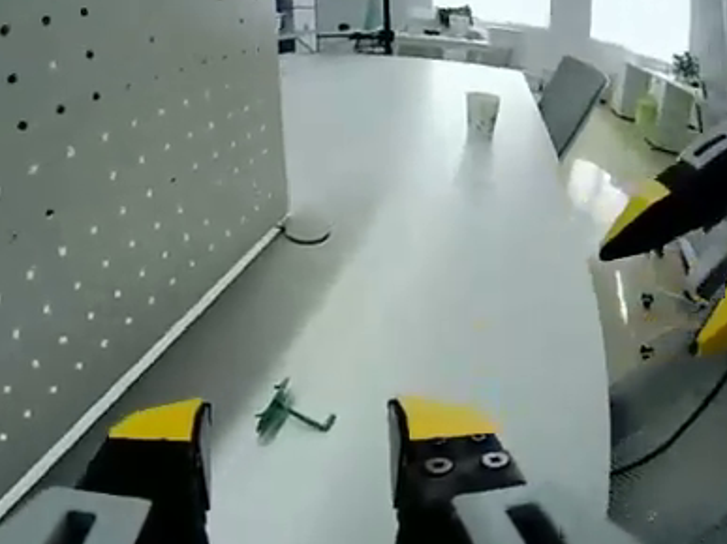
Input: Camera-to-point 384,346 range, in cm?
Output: The range from the camera to point 384,346 is 31.2 centimetres.
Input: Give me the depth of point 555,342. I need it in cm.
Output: From where the picture was taken, point 555,342 is about 31.5 centimetres away.
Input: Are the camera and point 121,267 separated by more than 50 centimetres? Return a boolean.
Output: false
